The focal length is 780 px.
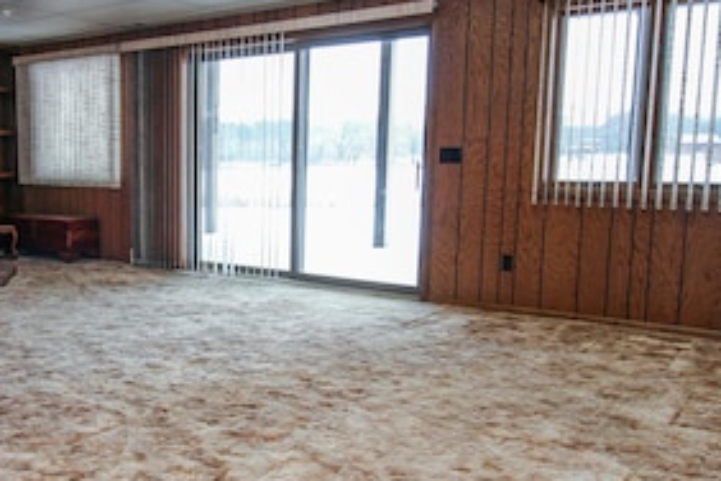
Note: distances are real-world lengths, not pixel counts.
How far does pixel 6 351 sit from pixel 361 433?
2210 millimetres

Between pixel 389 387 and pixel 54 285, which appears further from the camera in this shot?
pixel 54 285

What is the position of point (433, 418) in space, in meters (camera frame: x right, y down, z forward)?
(0.28, 0.76, 3.45)

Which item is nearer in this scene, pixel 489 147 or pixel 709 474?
pixel 709 474

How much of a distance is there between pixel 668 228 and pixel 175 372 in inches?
130

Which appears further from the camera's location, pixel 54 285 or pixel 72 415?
pixel 54 285

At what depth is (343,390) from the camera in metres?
3.78

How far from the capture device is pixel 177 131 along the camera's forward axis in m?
7.37

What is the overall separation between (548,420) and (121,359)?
2148 millimetres

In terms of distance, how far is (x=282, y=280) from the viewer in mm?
6976

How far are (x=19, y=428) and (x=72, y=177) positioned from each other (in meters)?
5.64

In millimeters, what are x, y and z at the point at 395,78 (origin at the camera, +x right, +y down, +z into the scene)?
(233, -1374, 6898)

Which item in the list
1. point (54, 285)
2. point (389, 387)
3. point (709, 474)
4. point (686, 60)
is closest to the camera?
point (709, 474)

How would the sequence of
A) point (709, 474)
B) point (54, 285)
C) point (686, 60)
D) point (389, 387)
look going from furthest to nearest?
point (54, 285), point (686, 60), point (389, 387), point (709, 474)

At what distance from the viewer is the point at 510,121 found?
5893mm

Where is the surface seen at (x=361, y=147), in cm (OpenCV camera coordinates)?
(-5, -89, 766)

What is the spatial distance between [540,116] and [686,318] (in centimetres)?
159

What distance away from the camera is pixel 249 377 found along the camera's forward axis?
12.8ft

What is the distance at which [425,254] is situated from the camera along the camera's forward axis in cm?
628

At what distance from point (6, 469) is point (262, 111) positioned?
4.85m

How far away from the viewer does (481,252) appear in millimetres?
6067

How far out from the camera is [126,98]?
7.63m

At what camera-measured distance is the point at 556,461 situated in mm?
3058
